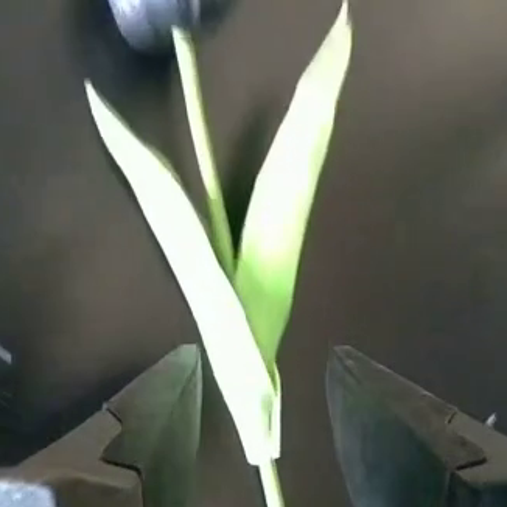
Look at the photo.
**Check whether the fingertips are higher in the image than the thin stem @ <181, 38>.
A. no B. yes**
A.

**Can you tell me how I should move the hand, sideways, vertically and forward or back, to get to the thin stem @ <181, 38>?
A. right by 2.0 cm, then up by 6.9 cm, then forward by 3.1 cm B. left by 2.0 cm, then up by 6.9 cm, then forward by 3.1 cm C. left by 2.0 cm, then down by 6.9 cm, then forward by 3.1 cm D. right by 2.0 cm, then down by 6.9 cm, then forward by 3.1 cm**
B.

